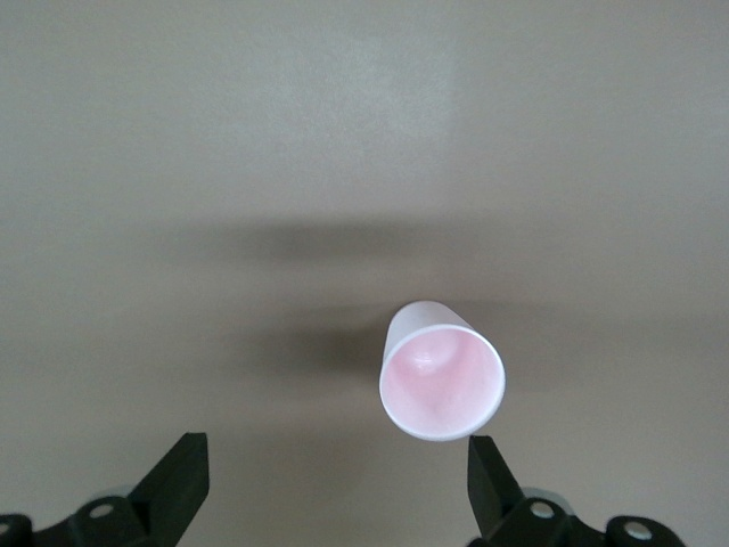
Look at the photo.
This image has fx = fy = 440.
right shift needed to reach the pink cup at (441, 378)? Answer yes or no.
Yes
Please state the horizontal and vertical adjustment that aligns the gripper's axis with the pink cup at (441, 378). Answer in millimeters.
66 millimeters right, then 29 millimeters down
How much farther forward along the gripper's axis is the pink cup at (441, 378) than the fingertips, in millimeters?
About 169 millimeters
